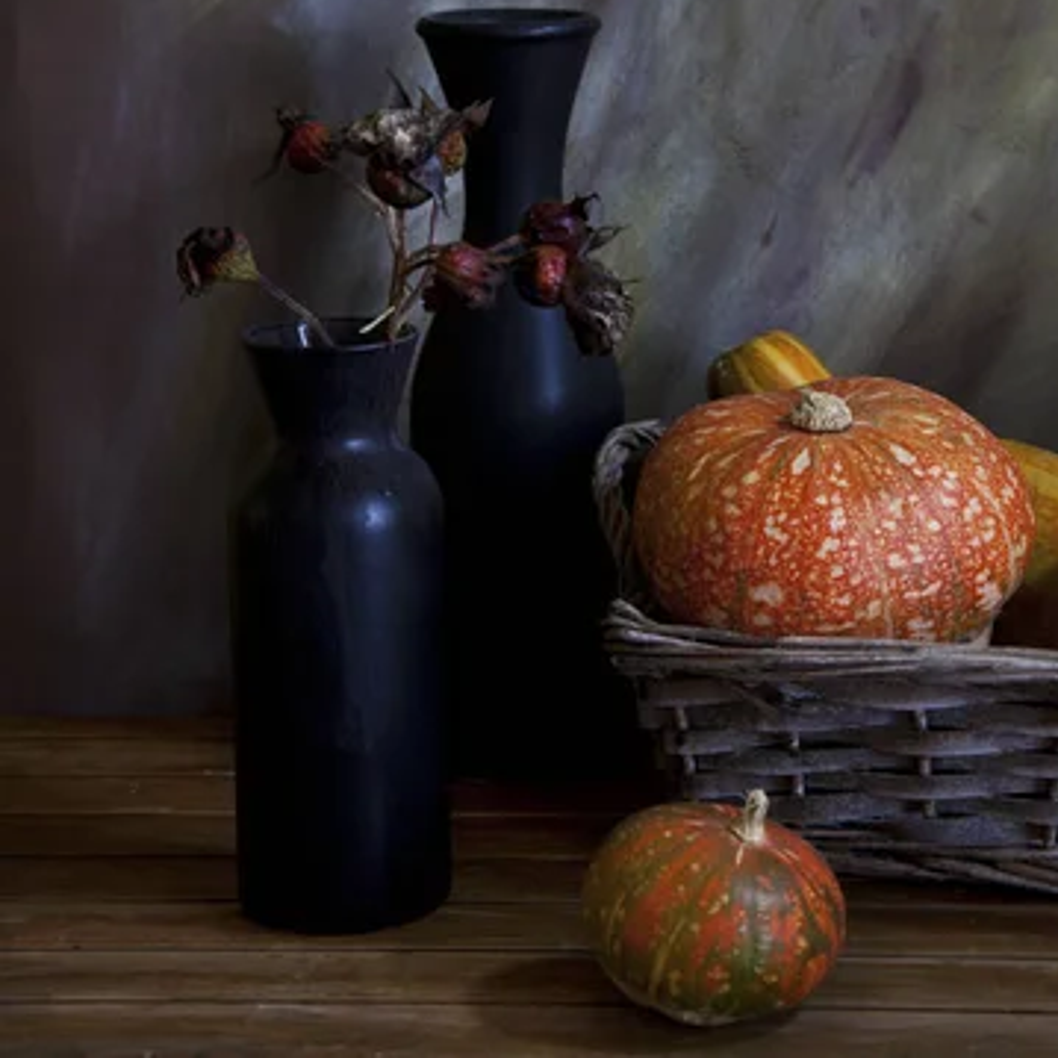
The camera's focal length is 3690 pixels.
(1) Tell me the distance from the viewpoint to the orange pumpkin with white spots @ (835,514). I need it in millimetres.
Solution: 1528 millimetres
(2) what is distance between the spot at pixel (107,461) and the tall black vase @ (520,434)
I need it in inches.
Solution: 10.6 inches
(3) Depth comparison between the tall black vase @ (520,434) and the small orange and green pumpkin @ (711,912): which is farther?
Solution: the tall black vase
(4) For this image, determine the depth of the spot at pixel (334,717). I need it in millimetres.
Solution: 1511 millimetres
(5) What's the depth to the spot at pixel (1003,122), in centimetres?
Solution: 177.9 centimetres
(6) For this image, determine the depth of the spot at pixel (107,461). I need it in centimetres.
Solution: 181.6 centimetres
